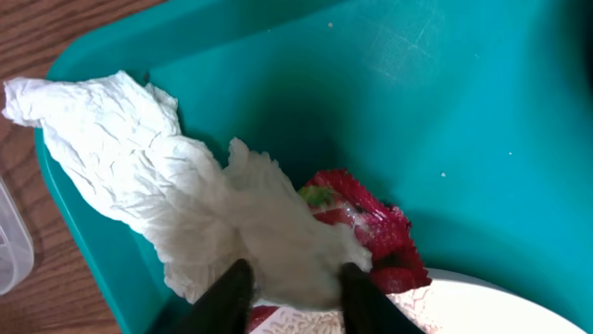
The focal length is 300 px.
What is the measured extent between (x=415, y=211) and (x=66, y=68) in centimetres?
14.5

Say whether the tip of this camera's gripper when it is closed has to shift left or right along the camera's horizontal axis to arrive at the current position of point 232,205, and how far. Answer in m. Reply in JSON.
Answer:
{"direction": "left", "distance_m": 0.021}

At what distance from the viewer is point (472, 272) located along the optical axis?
0.416 feet

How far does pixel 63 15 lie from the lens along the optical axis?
0.395 ft

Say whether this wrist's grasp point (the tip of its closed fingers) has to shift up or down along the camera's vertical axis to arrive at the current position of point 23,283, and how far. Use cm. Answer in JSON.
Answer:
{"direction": "down", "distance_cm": 3.0}

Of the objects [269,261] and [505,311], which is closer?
[269,261]

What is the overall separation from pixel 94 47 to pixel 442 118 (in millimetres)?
129

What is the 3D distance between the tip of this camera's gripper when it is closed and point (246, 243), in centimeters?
1.8

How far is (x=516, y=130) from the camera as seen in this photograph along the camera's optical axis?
0.359ft

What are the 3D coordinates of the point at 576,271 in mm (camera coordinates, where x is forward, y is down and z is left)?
(121, 42, -113)

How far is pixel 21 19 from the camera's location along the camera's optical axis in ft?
0.404

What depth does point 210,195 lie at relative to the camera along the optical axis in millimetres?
106

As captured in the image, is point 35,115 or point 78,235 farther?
point 78,235

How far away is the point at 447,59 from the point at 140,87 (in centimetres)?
11.1

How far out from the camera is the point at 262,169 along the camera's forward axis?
112 millimetres

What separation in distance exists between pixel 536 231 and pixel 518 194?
0.018m

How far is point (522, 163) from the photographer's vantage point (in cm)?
11.2

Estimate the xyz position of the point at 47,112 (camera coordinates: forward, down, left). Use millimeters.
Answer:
(102, -19, 86)

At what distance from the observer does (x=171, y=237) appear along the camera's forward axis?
0.348ft

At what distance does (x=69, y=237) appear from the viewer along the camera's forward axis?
15.2cm

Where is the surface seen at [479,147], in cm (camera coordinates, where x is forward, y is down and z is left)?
(11.3, -0.8, -6.9)

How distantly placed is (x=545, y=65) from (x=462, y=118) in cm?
3.1

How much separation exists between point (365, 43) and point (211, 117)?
6.6 centimetres

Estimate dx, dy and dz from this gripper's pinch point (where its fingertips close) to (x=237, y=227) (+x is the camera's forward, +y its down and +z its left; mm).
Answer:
(4, -14, 19)

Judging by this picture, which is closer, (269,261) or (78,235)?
(269,261)
